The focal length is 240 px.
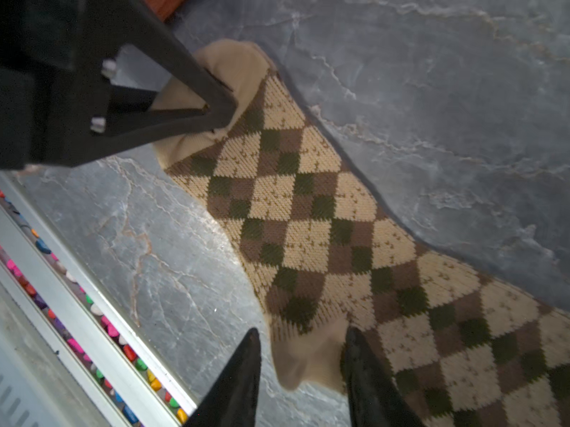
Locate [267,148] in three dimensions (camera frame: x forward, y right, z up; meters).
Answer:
(0.140, -0.010, 0.036)

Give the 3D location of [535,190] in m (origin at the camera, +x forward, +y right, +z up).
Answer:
(0.111, 0.125, 0.011)

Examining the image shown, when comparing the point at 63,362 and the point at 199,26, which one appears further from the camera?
the point at 63,362

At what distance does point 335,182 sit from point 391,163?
3.2 centimetres

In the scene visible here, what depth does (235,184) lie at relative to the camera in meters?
0.142

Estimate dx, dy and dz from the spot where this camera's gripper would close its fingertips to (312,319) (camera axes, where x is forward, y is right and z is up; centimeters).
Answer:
(3.2, 0.8, -0.4)

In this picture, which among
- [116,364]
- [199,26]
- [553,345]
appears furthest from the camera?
[116,364]

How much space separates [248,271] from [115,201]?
0.105m

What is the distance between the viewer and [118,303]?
0.556ft

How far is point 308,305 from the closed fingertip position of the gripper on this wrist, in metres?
0.034

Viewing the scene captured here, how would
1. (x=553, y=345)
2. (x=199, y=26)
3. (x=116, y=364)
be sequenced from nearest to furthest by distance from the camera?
(x=553, y=345) → (x=199, y=26) → (x=116, y=364)

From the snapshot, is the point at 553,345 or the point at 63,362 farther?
the point at 63,362

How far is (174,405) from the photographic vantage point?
164 millimetres

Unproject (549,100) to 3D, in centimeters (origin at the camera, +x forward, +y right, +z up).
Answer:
(10.9, 13.2, 5.2)

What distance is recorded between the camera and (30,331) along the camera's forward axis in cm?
18.7

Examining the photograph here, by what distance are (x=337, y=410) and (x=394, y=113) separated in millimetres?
157

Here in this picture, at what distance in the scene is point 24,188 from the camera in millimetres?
189

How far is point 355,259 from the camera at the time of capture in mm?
128

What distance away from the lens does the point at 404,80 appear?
0.125 metres

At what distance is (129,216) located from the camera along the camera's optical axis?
16.7 cm

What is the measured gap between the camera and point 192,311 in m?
0.156

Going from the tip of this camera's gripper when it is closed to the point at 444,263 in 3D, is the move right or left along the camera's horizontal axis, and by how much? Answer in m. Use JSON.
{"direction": "right", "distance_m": 0.075}

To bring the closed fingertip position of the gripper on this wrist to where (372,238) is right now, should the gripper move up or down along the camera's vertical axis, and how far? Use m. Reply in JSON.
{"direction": "up", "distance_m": 0.036}

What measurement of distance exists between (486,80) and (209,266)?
18.2 centimetres

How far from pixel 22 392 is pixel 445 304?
288mm

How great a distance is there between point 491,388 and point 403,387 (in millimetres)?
41

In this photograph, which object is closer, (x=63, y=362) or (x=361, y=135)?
(x=361, y=135)
